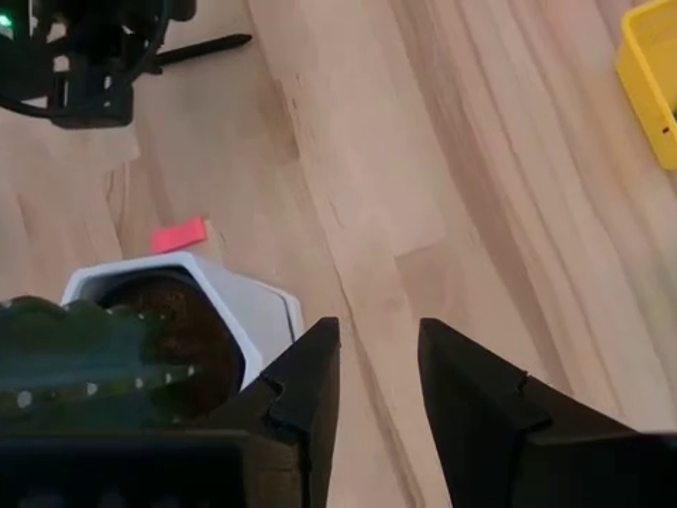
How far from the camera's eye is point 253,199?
391mm

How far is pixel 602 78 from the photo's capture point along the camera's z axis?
34.3 cm

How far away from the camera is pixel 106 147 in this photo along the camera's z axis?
1.385 ft

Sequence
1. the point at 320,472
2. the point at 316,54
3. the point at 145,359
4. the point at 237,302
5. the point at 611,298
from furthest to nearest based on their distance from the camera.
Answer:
1. the point at 316,54
2. the point at 611,298
3. the point at 237,302
4. the point at 145,359
5. the point at 320,472

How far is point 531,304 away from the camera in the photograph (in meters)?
0.343

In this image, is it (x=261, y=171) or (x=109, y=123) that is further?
(x=261, y=171)

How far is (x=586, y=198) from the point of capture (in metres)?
0.341

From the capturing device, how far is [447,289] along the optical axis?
1.166 ft

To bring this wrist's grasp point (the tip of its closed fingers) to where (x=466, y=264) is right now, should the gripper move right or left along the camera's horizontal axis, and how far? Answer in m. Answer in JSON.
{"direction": "right", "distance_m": 0.088}

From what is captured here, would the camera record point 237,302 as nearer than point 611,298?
Yes

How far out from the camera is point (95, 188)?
421 mm

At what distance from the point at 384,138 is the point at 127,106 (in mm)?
191

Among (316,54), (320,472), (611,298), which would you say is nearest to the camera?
(320,472)

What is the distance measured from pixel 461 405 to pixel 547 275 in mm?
297

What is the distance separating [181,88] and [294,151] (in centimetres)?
12.4

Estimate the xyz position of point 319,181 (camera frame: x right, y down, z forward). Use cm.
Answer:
(-1.6, -6.0, 38.1)

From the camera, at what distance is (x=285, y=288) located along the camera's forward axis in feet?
1.246

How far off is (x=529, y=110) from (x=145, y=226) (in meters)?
0.336

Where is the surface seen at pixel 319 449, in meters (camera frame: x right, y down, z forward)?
(-0.003, 0.029, 0.069)

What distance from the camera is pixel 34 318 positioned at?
0.528 feet

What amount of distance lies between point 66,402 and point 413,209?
0.901ft

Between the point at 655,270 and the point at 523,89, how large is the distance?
0.166 m

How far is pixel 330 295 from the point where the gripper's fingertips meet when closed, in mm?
264

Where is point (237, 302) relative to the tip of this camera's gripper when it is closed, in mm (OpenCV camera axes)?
(-70, 9, 157)

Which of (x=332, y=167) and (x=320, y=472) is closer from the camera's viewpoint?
(x=320, y=472)

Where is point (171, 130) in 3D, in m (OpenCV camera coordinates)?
(-0.150, -0.111, 0.410)

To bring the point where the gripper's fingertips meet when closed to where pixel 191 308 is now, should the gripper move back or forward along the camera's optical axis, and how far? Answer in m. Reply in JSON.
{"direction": "forward", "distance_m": 0.161}
